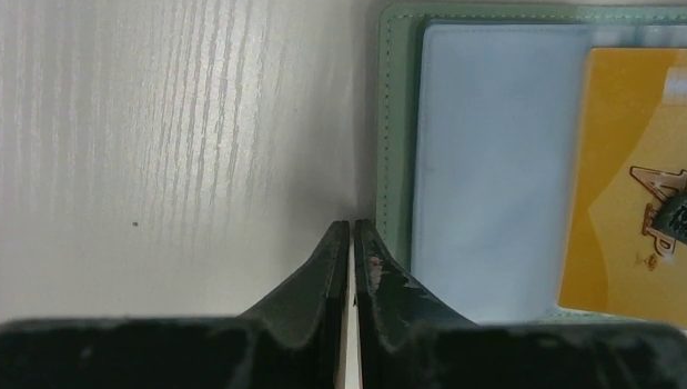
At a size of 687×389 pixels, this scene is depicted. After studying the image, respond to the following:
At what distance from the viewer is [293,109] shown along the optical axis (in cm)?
13.8

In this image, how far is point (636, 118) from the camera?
0.139 meters

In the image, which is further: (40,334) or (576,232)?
(576,232)

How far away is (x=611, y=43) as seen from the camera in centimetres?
13.5

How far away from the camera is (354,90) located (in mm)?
137

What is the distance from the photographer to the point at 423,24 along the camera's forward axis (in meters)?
0.132

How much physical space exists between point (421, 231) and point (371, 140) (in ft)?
0.109

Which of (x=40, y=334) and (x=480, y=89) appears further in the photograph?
(x=480, y=89)

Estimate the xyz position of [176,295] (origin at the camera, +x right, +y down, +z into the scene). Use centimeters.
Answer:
(-5.3, 3.2, 15.5)

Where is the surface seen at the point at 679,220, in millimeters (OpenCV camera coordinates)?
(102, 8, 141)

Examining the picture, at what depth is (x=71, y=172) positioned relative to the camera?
0.461 feet

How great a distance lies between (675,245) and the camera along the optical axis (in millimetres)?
147

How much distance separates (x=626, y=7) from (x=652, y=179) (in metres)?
0.052

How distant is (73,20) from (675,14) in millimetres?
170

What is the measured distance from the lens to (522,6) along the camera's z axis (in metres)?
0.132

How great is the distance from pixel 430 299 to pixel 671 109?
10.6cm
